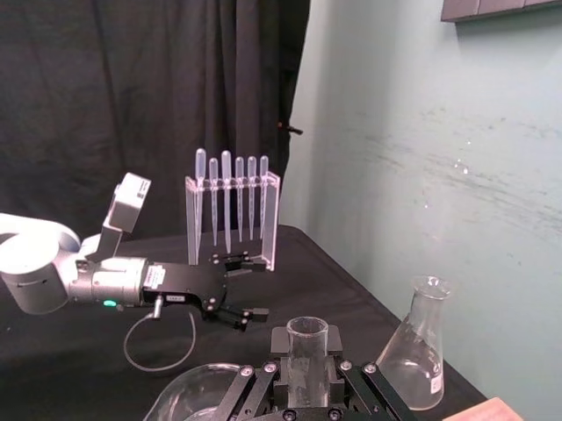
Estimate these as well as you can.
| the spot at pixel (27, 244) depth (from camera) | 38 cm. |
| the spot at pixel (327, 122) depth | 124 cm. |
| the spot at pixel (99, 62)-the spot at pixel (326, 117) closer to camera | The spot at pixel (99, 62). |
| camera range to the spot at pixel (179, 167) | 118 cm. |
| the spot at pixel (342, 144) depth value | 115 cm. |
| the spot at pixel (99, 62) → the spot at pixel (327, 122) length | 75 cm. |
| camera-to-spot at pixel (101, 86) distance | 106 cm. |
